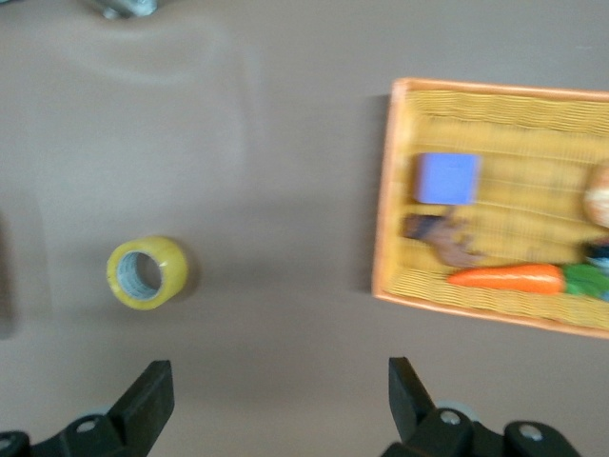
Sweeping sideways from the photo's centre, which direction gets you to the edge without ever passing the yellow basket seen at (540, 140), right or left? Left
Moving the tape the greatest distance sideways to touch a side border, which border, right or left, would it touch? Right
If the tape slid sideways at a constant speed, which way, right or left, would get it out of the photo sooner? Left
